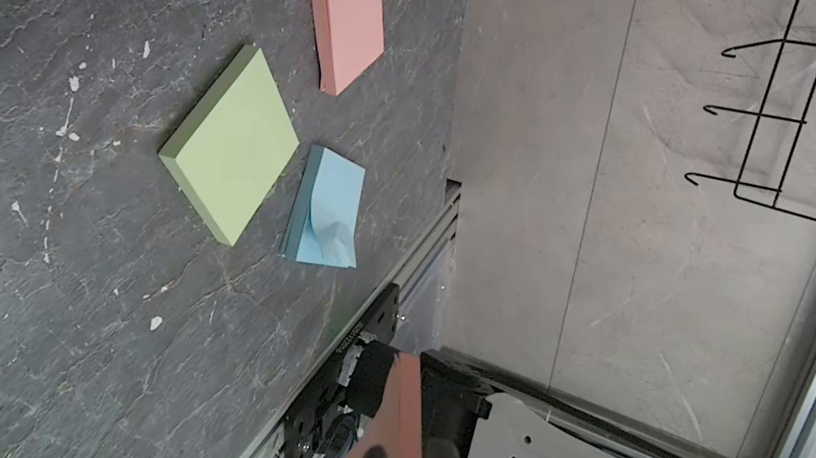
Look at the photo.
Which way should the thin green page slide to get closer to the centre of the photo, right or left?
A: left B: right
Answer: B
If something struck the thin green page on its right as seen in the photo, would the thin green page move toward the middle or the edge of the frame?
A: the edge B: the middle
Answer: A
